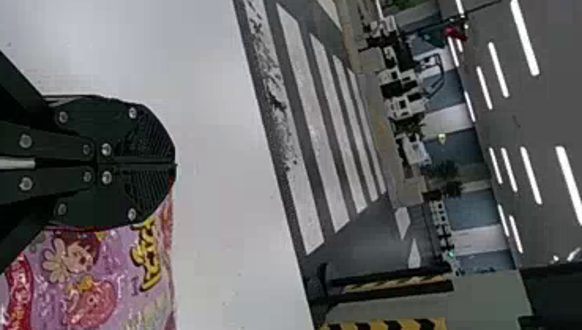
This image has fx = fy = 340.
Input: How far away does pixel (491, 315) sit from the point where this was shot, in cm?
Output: 204.6cm
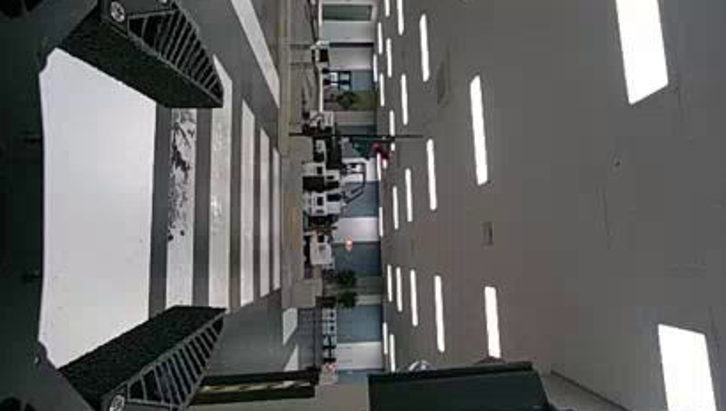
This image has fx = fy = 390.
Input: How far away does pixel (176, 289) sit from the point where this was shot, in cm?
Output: 246.4cm
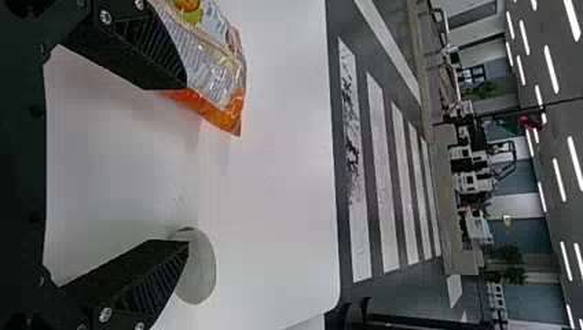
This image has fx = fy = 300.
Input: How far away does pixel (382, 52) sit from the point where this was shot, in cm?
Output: 429.7cm
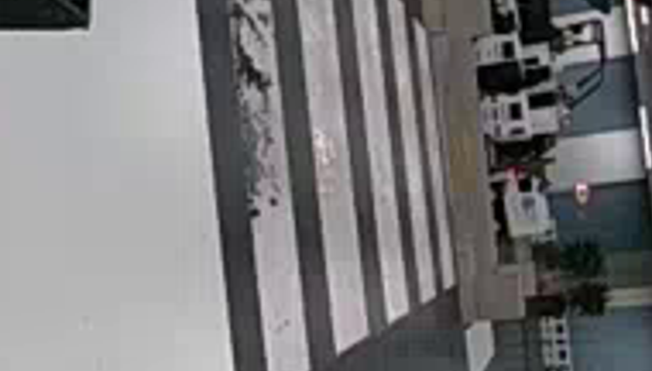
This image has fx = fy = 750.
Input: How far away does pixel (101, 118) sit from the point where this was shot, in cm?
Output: 57.0cm
